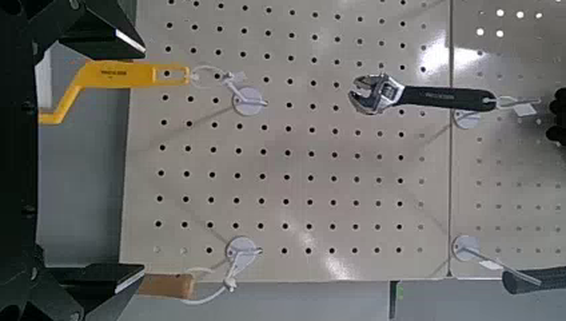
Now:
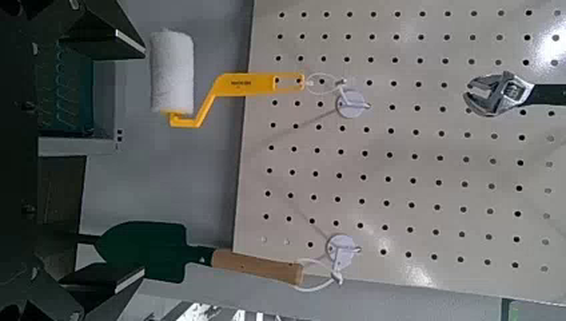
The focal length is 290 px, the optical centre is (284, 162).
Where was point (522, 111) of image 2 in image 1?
[401, 111]
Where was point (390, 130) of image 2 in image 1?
[287, 128]
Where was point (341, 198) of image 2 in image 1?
[240, 199]
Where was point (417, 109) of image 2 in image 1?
[312, 107]
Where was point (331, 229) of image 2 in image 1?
[231, 232]
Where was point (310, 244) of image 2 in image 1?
[209, 249]
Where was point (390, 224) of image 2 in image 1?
[290, 222]
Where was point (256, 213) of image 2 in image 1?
[147, 221]
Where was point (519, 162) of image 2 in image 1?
[400, 157]
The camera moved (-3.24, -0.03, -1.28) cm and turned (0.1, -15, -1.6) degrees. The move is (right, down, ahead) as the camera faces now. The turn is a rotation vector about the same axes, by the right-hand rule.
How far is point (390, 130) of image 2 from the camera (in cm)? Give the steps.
In image 1: (287, 128)
Lens distortion: small
With the camera's turn undone = (287, 128) rotated by (-0.1, 15, 1.6) degrees = (366, 128)
Shift in x = 366 - 390 = -24 px
Pixels from centre = 366 - 284 = 82 px
Depth = (focal length × move right - pixels from centre × move ahead) / shift = (290 × (-3.24) - 82 × (-1.28)) / (-24) = (-939.6 - (-104.96)) / (-24) = -834.64 / (-24) = 34.8 cm
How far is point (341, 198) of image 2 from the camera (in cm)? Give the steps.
In image 1: (240, 199)
Lens distortion: small
With the camera's turn undone = (240, 199) rotated by (-0.1, 15, 1.6) degrees = (315, 199)
Shift in x = 315 - 341 = -26 px
Pixels from centre = 315 - 284 = 31 px
Depth = (focal length × move right - pixels from centre × move ahead) / shift = (290 × (-3.24) - 31 × (-1.28)) / (-26) = (-939.6 - (-39.68)) / (-26) = -899.92 / (-26) = 34.6 cm
